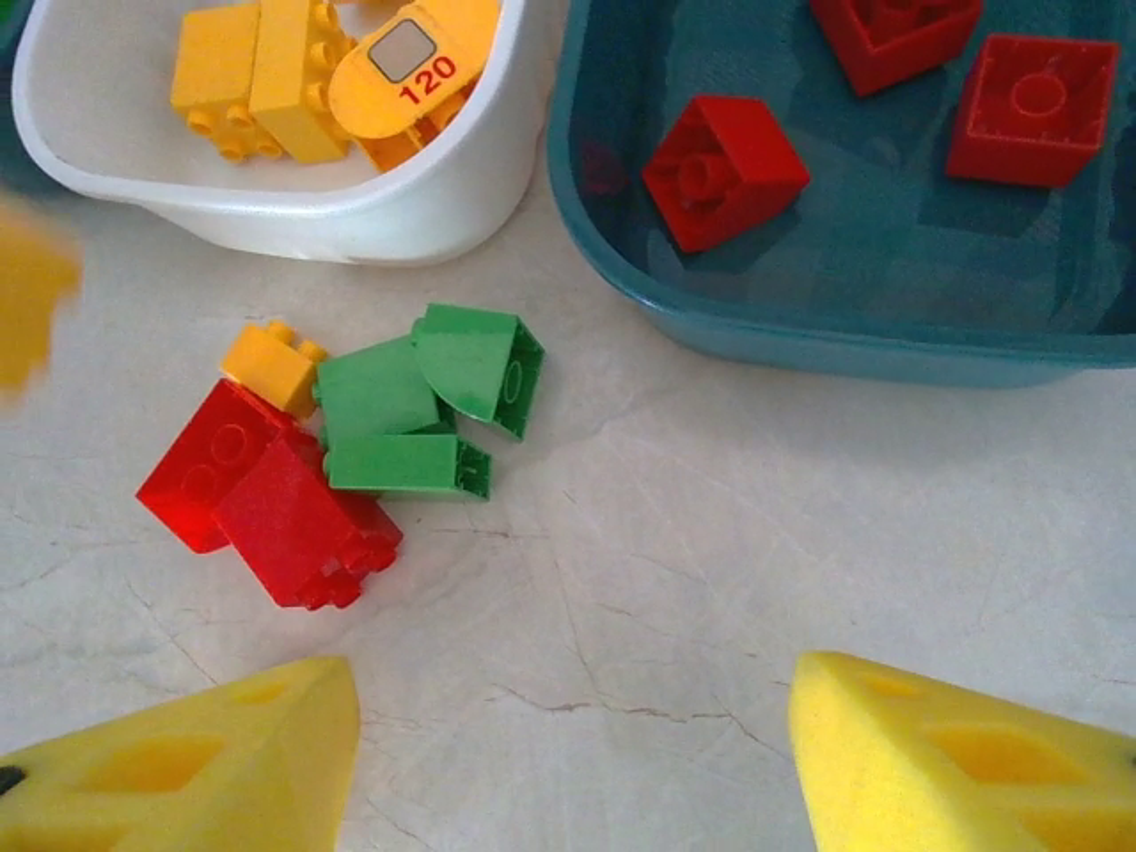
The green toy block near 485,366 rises 3.2 cm from the table.
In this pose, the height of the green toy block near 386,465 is 3.1 cm.
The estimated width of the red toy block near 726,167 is 4.1 cm.
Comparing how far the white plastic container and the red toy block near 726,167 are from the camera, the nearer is the red toy block.
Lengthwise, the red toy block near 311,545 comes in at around 4.7 cm.
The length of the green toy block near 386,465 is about 4.8 cm.
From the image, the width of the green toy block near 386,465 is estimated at 1.7 cm.
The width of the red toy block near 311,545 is 3.4 cm.
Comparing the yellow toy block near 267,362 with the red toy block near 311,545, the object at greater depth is the yellow toy block.
